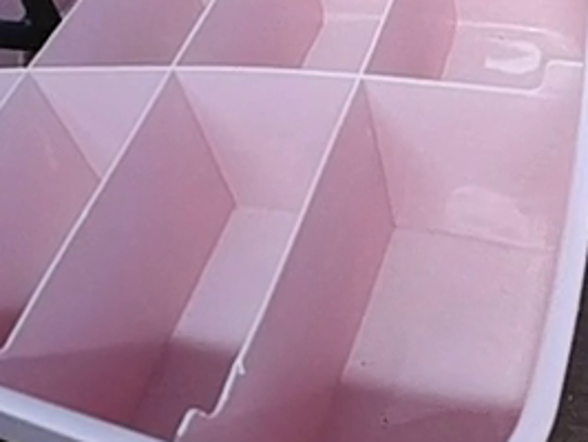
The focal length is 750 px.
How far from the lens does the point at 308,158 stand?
0.236 m

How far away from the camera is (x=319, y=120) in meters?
0.221

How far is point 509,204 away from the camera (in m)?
0.222

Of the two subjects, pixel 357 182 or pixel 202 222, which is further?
pixel 202 222

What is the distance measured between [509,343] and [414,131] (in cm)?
6.7

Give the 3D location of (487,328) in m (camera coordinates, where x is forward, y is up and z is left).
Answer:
(0.219, -0.030, -0.058)

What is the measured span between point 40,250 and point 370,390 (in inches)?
4.86

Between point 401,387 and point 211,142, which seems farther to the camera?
point 211,142

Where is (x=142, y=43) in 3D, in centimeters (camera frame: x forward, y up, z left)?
(29.3, 7.2, 5.9)

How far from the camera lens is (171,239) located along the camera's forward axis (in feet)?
0.768

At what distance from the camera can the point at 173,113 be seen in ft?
0.745

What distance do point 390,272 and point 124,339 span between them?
0.086 m

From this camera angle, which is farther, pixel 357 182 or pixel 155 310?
pixel 155 310

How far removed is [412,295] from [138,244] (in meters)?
0.085

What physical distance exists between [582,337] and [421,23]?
119mm

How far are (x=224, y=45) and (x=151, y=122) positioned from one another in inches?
2.11

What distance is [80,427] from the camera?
131 millimetres

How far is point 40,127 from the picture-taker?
248mm

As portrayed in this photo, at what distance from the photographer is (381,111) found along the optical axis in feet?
0.690

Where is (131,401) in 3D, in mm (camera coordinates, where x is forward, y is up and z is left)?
(223, -55, 50)

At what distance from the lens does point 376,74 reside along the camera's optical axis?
22.0 cm
